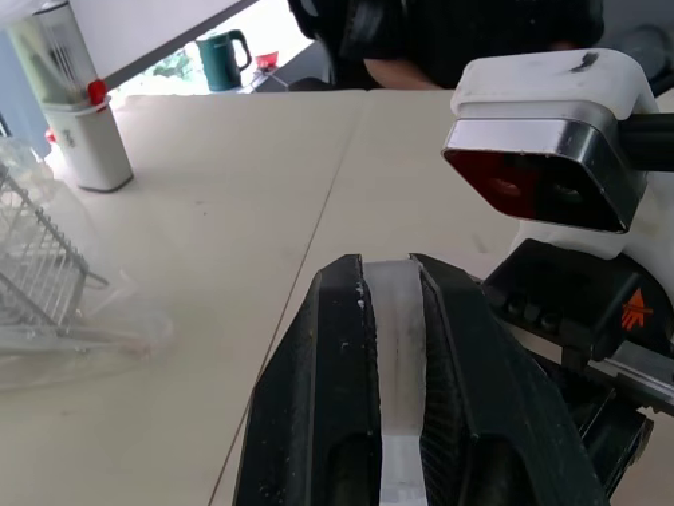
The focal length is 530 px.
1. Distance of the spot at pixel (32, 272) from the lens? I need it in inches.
13.4 inches.
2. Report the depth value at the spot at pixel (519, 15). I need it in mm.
975 millimetres.
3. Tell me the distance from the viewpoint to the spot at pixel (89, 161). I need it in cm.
54.3 centimetres.
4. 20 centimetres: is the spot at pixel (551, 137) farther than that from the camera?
No.
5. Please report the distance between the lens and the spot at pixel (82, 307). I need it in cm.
38.4 centimetres.
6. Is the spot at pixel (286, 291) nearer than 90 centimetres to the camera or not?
Yes.
